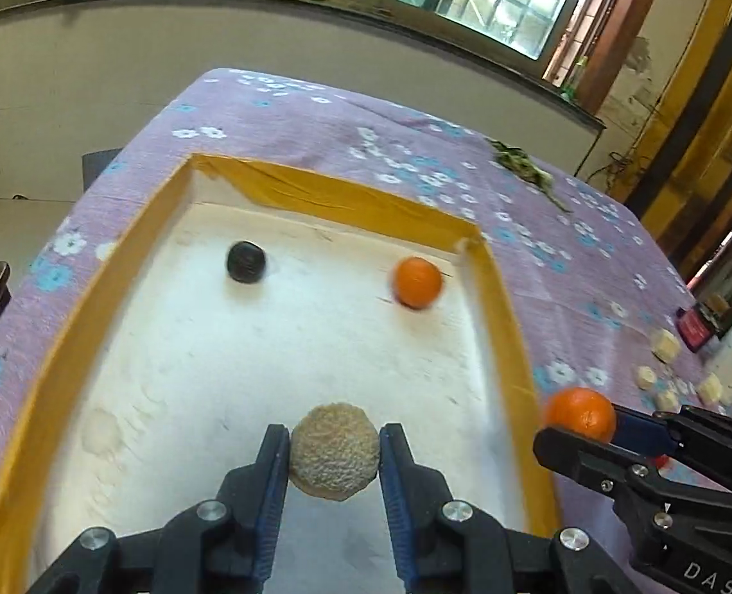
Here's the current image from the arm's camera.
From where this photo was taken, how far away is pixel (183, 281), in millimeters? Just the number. 222
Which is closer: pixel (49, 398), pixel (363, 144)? pixel (49, 398)
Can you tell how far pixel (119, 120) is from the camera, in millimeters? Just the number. 1065
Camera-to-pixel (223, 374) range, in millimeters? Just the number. 189
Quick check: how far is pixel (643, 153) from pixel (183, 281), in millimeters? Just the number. 1778
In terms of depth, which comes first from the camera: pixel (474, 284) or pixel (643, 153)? pixel (474, 284)
